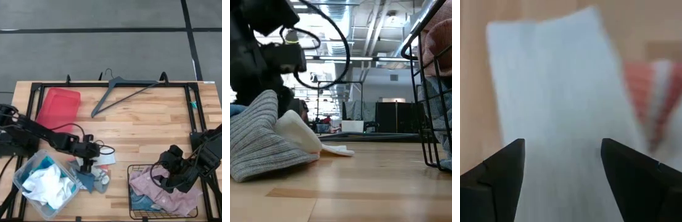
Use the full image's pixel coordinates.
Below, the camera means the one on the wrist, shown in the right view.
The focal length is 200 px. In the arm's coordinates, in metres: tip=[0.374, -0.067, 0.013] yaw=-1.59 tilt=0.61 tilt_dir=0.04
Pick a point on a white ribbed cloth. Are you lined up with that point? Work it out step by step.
White ribbed cloth: pixel (558, 141)
Where the gripper would land, going straight down: (564, 150)
Gap right in the picture ≈ -0.004 m
Gap up in the picture ≈ 0.006 m
Picture right, in the arm's axes = (cos(yaw), sin(yaw)) = (cos(-1.59), sin(-1.59)) = (-0.019, -1.000)
Picture up, in the arm's axes = (-sin(yaw), cos(yaw)) = (1.000, -0.019)
Move = gap right × picture right + gap up × picture up = -0.004 × (-0.019, -1.000) + 0.006 × (1.000, -0.019) = (0.006, 0.004) m
Target = tip + move = (0.374, -0.067) + (0.006, 0.004) = (0.380, -0.063) m
Distance to move = √(0.006² + 0.004²) = 0.007 m
Lined up (within 0.02 m)? 0.007 < 0.02, so yes
